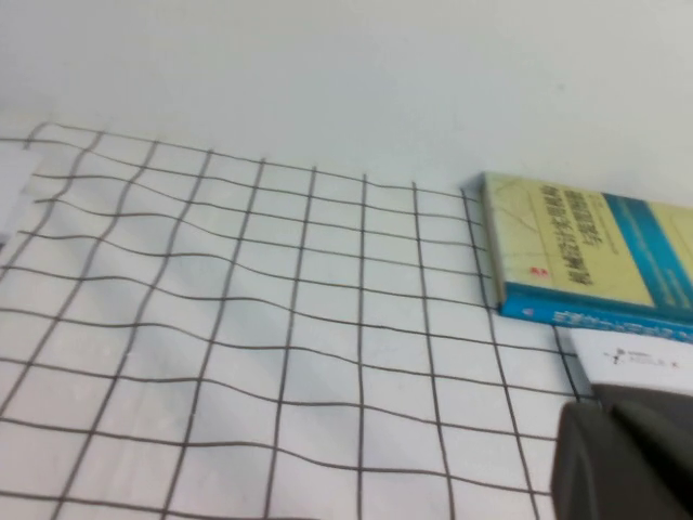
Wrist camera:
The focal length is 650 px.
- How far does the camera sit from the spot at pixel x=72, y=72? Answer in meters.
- The spot at pixel x=72, y=72 sits about 0.556 m away.
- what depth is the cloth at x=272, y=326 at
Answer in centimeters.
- Roughly 43.5 cm from the viewpoint.
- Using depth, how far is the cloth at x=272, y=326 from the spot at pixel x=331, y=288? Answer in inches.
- Looks like 2.5 in.
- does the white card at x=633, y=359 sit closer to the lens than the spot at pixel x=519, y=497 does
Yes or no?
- No.
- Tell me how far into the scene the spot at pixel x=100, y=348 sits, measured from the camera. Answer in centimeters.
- Somewhere near 39.2 cm.
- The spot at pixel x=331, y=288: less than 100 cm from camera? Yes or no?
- Yes.
